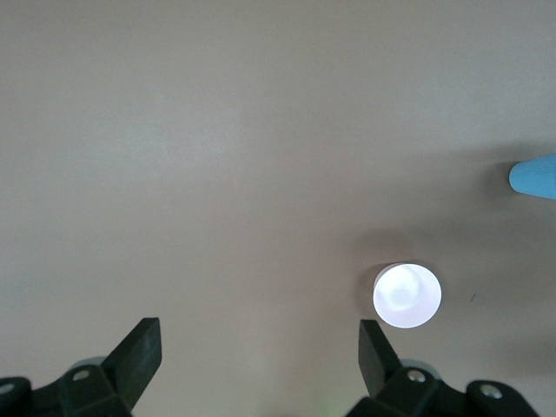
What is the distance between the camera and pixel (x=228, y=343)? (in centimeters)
66.5 centimeters
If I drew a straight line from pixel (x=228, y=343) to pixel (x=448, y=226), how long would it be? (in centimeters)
47.7 centimeters
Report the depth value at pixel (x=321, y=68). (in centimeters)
57.5 centimeters
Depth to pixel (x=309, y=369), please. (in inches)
26.4 inches
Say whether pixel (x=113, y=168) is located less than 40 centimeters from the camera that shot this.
nope
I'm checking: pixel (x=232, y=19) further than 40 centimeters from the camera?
yep
